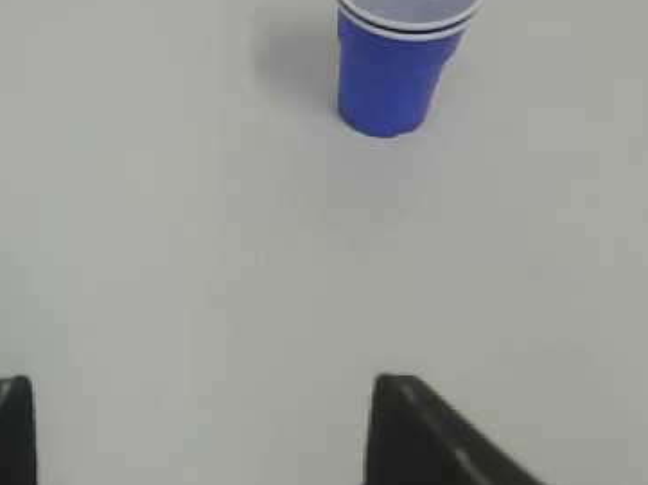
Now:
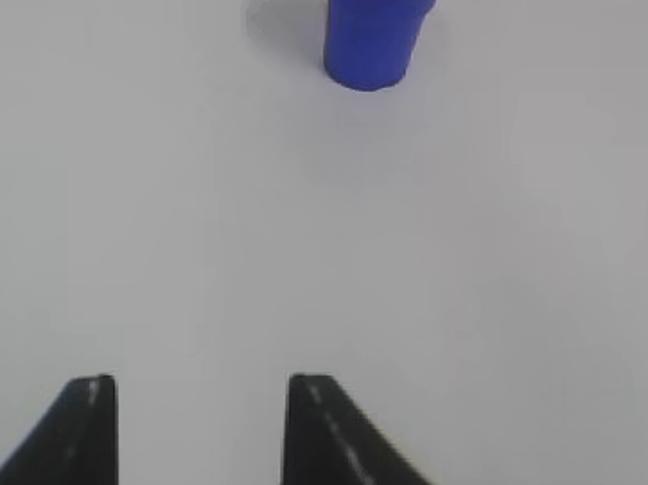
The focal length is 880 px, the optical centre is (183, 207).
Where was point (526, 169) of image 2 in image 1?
[557, 224]
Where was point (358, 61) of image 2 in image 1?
[374, 109]
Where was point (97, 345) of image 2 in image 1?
[101, 433]
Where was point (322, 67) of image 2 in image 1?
[336, 112]
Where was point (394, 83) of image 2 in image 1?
[413, 129]
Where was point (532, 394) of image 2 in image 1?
out of view
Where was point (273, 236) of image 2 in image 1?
[287, 304]
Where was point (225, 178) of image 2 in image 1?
[235, 239]
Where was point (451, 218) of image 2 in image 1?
[477, 281]
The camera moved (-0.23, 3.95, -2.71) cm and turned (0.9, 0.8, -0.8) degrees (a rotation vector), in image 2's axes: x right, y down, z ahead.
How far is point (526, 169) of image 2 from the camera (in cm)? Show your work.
Match in image 1: (557, 224)
Lens distortion: small
Without the rotation = (557, 224) rotated by (-0.9, -0.8, 0.8) degrees = (542, 243)
Parallax in y = 243 - 169 = 74 px
Pixels from centre = 243 - 207 = 36 px
Depth = (focal length * move down - pixels from centre * move ahead) / parallax = (880 * 3.95 - 36 * (-2.71)) / 74 = (3476 - (-97.56)) / 74 = 3573.56 / 74 = 48.3 cm
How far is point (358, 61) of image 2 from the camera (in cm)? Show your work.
Match in image 1: (374, 109)
Lens distortion: small
Without the rotation = (374, 109) rotated by (-0.9, -0.8, 0.8) degrees = (362, 126)
Parallax in y = 126 - 61 = 65 px
Pixels from centre = 126 - 207 = -81 px
Depth = (focal length * move down - pixels from centre * move ahead) / parallax = (880 * 3.95 - (-81) * (-2.71)) / 65 = (3476 - 219.51) / 65 = 3256.49 / 65 = 50.1 cm
